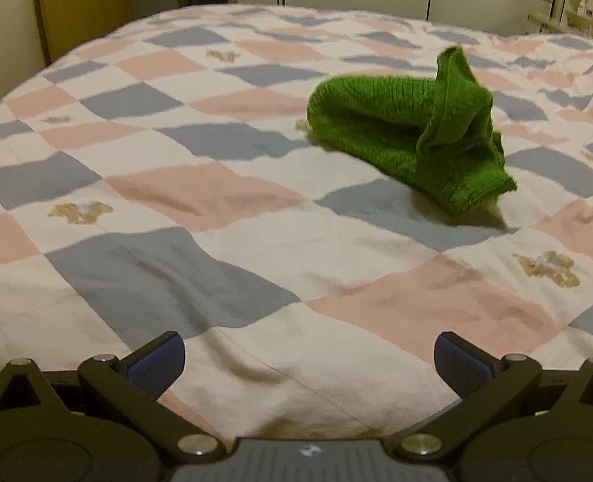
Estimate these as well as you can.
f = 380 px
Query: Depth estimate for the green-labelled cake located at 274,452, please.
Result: No green-labelled cake in view, so I can't say.
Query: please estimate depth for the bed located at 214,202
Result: 15.2 in
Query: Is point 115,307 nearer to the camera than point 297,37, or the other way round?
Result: point 115,307
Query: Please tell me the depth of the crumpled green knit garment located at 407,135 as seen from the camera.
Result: 16.1 in
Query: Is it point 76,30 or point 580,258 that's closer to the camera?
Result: point 580,258
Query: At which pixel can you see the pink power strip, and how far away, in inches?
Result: I can't see the pink power strip here.
